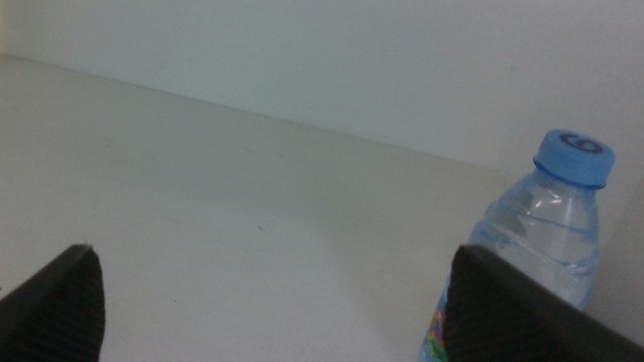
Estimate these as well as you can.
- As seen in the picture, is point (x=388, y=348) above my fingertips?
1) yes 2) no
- 2
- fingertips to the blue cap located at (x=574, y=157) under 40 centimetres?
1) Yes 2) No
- 1
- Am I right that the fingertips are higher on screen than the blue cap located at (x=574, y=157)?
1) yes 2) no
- 2
